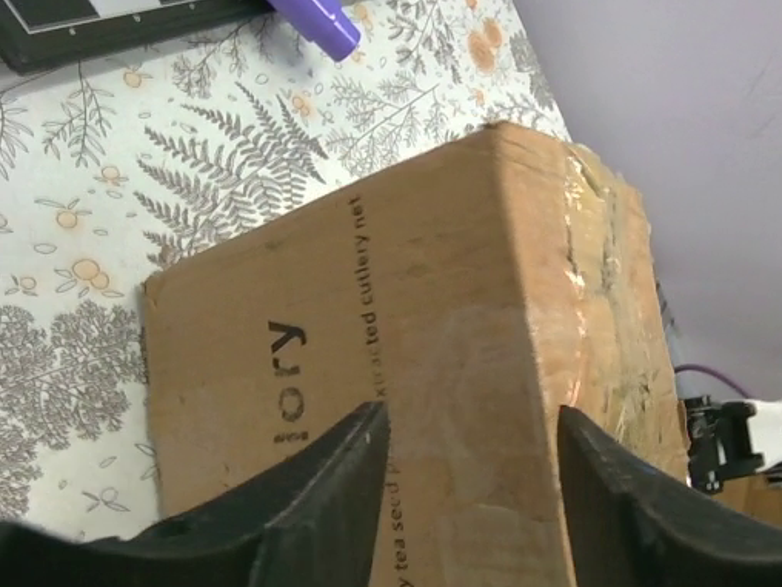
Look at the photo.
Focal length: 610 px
<question>Along the viewing direction, how far away is the box at (467, 288)? Reply in plain English.</question>
<answer>The box at (467, 288) sits 6.3 inches from the camera.</answer>
